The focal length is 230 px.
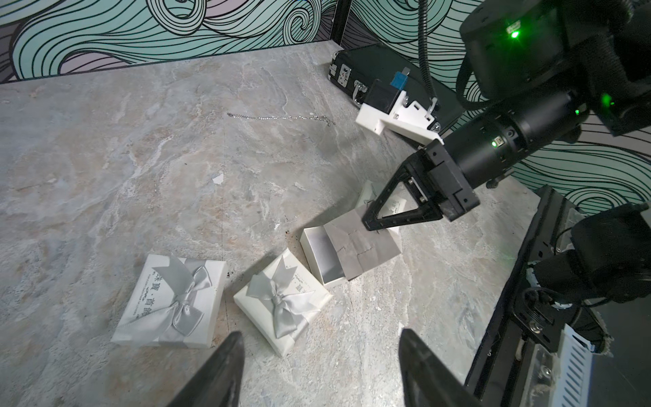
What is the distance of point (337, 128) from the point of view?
0.48m

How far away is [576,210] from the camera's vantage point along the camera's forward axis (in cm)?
52.8

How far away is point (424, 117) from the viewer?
0.24 metres

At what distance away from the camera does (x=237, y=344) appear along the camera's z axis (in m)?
0.09

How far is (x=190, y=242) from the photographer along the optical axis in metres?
0.28

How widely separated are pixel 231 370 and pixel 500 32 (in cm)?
26.4

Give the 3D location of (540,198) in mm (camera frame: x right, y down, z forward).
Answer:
(503, -19, 522)

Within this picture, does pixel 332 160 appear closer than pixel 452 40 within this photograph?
Yes

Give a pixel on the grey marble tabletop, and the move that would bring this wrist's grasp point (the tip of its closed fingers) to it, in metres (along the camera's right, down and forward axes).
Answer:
(105, 176), offset (-0.283, -0.089, 0.203)

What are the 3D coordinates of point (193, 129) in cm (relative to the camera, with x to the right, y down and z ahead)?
(-21.2, -12.2, 37.9)

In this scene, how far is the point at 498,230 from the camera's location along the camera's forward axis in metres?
0.43

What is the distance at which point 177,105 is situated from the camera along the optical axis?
400 mm

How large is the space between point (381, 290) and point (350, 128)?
1.048 ft

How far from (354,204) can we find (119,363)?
32.3 cm

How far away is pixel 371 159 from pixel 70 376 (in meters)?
0.46

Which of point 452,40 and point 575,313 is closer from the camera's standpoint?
point 575,313

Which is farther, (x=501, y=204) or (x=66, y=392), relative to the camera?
(x=501, y=204)

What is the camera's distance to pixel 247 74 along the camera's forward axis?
504 mm
